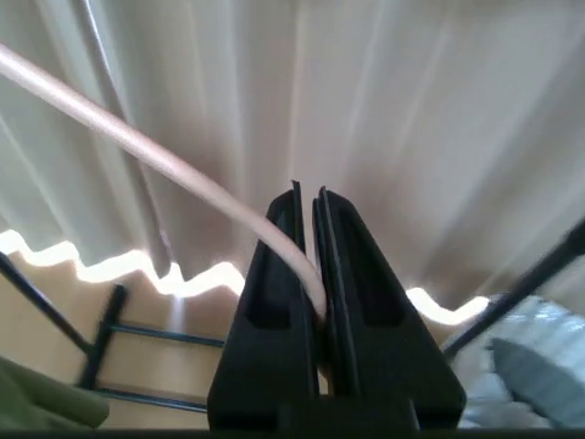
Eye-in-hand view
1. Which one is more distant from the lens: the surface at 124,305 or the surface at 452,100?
Of the surface at 124,305 and the surface at 452,100, the more distant from the viewpoint is the surface at 124,305.
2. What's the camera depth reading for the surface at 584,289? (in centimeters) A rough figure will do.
From where the picture was taken, the surface at 584,289 is about 92 cm away.
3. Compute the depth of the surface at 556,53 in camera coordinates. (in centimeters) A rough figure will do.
Seen from the camera, the surface at 556,53 lies at a depth of 53 cm.
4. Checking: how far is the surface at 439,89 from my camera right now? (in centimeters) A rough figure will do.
The estimated depth of the surface at 439,89 from the camera is 60 cm.
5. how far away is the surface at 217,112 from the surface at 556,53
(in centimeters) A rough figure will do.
A string stretched from the surface at 556,53 to the surface at 217,112 would measure 48 cm.
